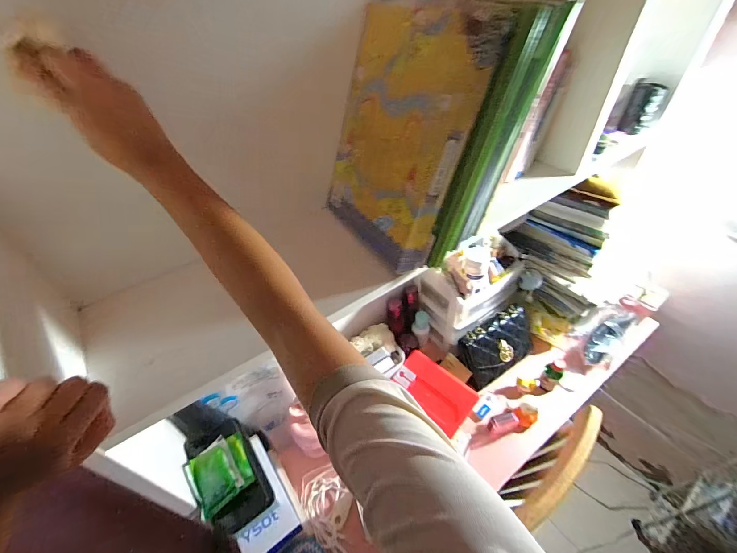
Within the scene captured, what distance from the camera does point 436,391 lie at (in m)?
0.806

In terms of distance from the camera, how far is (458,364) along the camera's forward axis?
2.803 feet

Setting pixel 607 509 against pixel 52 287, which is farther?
pixel 607 509

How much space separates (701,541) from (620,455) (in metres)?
0.350

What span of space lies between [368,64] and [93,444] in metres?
0.521

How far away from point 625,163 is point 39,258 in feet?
3.510

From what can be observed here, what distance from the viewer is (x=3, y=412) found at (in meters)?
0.238

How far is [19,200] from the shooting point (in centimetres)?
36.0

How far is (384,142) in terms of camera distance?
0.455m

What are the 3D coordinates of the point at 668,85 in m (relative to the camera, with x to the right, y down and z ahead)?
(0.594, -0.378, 0.664)

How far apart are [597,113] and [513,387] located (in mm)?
643

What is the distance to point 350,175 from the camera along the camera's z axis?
524mm

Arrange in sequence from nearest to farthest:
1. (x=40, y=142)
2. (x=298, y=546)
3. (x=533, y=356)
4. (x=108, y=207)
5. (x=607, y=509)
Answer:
(x=40, y=142) → (x=108, y=207) → (x=298, y=546) → (x=533, y=356) → (x=607, y=509)

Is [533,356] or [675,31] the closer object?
[675,31]

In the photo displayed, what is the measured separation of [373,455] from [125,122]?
1.245 feet

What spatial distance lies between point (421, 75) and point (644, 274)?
34.90 inches

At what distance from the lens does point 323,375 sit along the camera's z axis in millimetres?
267

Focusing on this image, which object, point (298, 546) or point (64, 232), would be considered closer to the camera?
point (64, 232)

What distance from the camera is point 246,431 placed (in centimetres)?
67.1

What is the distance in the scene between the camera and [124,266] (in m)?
0.444

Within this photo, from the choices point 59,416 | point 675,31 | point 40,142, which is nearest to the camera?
point 59,416

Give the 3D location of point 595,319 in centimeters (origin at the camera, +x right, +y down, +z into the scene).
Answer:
(59.9, 11.3, 88.6)

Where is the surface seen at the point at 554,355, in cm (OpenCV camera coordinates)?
(49.8, 21.2, 89.8)
